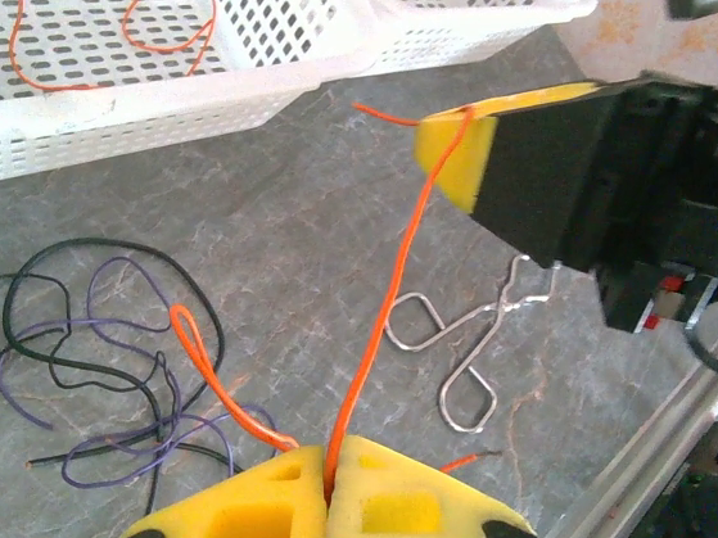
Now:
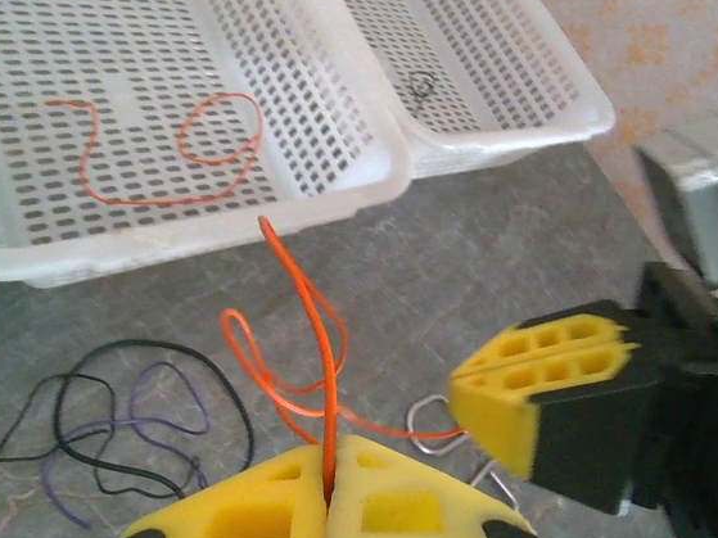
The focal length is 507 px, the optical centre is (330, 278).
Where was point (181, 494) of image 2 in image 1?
[149, 397]
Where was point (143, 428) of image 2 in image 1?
[103, 328]
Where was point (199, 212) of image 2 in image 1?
hidden
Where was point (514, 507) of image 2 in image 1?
[492, 399]
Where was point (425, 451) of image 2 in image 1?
[402, 347]
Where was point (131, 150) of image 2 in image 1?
[69, 35]
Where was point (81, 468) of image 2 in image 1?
[38, 369]
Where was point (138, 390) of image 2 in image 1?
[95, 291]
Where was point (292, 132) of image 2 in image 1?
[249, 15]
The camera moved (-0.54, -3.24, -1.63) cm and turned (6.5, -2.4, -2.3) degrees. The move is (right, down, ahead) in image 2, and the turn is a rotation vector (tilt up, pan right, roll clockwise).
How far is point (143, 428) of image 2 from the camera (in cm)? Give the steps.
Same point in image 1: (103, 328)
Lens distortion: small
Without the rotation = (103, 328) rotated by (-6.5, 2.4, 2.3) degrees = (122, 377)
Parallax in y = 377 - 428 = -51 px
Pixels from centre = 377 - 278 = 99 px
Depth = (focal length * move down - pixels from centre * move ahead) / parallax = (507 * (-3.24) - 99 * (-1.63)) / (-51) = (-1642.68 - (-161.37)) / (-51) = -1481.31 / (-51) = 29.0 cm
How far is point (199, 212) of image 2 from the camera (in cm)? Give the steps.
Same point in image 1: hidden, so can't triangulate
Depth by eye: about 35.6 cm
